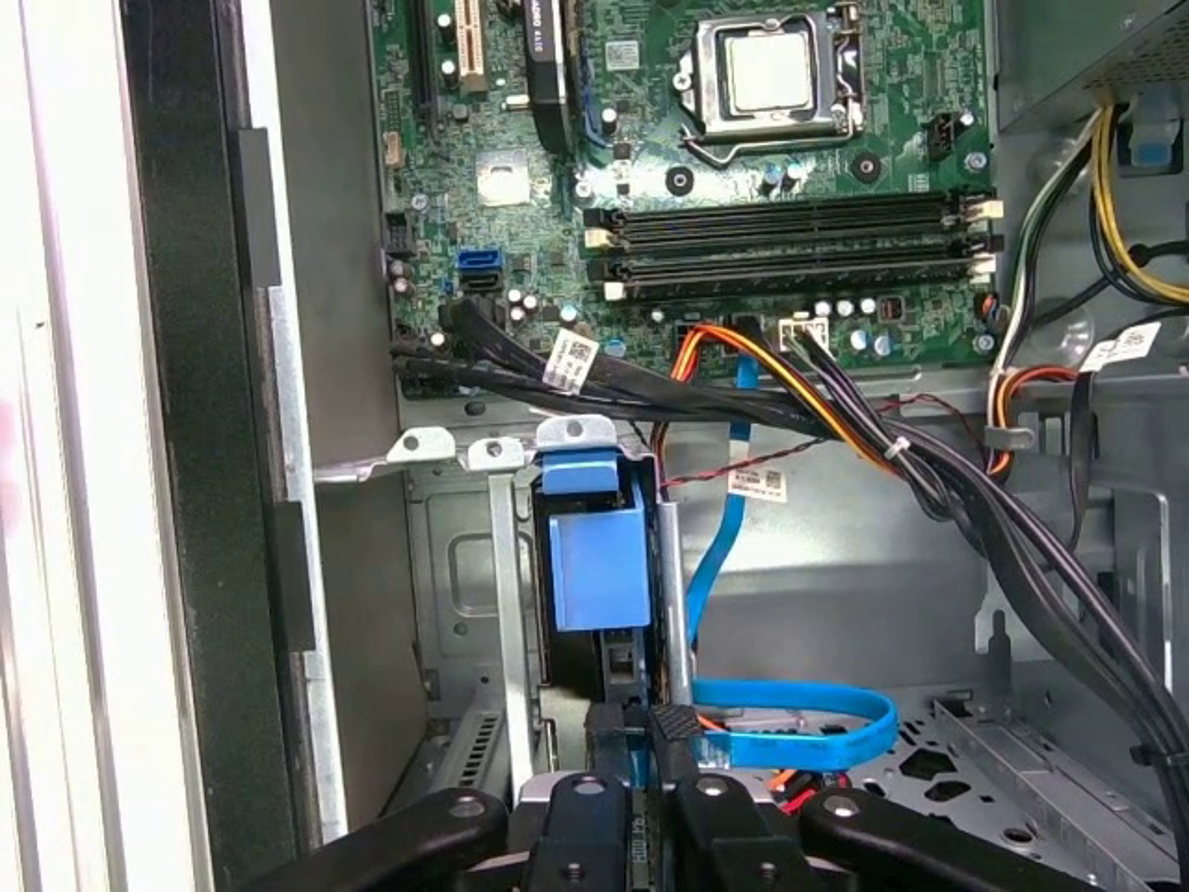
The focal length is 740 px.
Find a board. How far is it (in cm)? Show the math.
Position in the image: (922, 45)
Edge pixels: (383, 184), (991, 184)
Span in the image = 991 − 383 = 608 px
Physical span ≈ 24.5 cm
Depth = focal length × physical span / span in the image = 740 × 24.5 / 608 = 29.8 cm
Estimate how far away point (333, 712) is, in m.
0.16
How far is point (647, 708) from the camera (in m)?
0.16
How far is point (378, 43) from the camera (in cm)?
29.8
